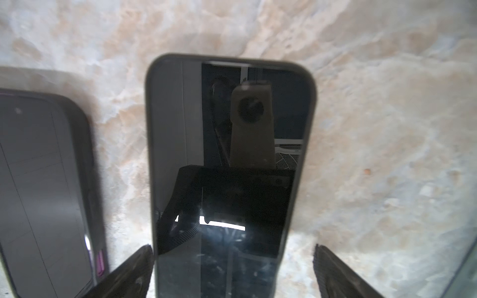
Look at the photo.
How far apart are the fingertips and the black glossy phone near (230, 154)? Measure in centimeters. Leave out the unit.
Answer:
5.4
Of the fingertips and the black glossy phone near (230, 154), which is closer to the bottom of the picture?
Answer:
the fingertips
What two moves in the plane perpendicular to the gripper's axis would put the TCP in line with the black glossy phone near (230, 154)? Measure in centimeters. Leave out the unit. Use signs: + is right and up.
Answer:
0.1, 5.3
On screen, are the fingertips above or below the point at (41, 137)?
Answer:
below
